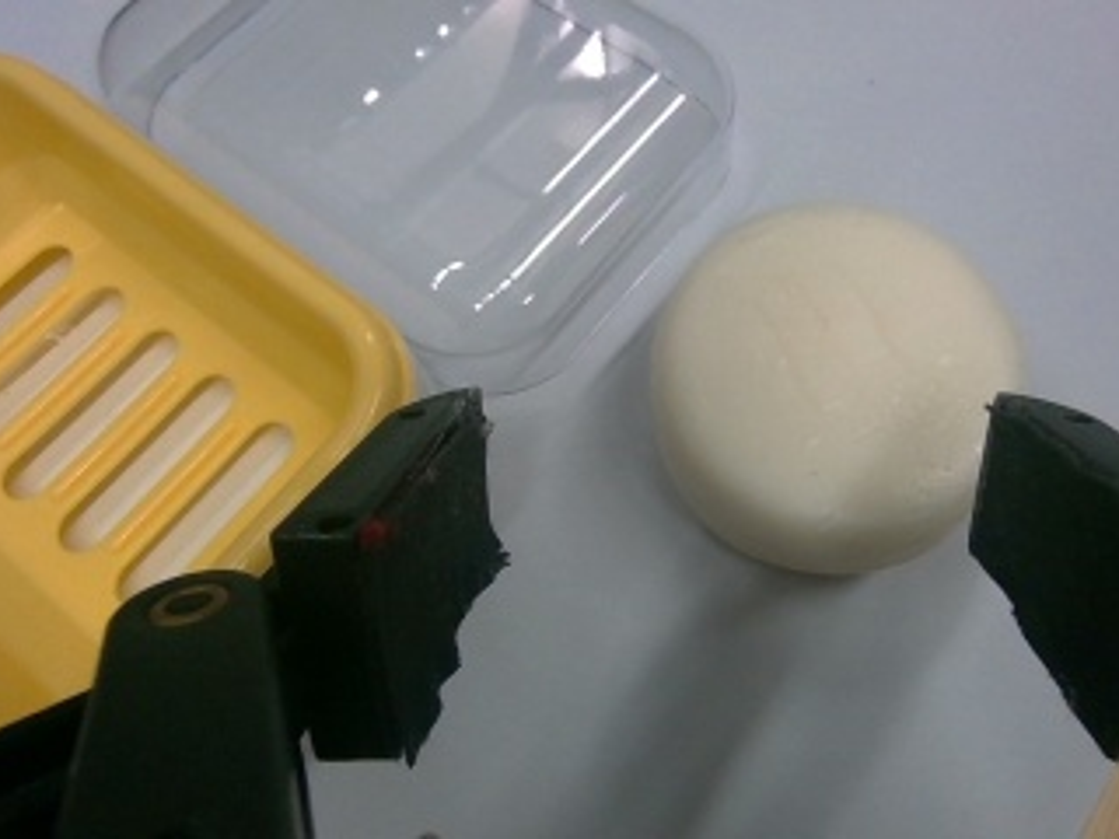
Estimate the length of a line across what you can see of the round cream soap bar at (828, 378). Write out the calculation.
Physical span ≈ 6.5 cm
Edge pixels: (756, 556), (895, 216)
Span in pixels = √((895 - 756)² + (556 - 216)²) = 367 px
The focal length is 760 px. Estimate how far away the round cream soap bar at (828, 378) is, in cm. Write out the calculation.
Depth = focal length · physical span / span in pixels = 760 · 6.5 / 367 = 13.5 cm
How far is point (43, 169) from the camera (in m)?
0.166
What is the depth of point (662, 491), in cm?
15.8
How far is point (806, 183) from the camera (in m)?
0.182
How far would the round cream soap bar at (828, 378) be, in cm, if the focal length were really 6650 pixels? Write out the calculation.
Depth = focal length · physical span / span in pixels = 6650 · 6.5 / 367 = 117.8 cm
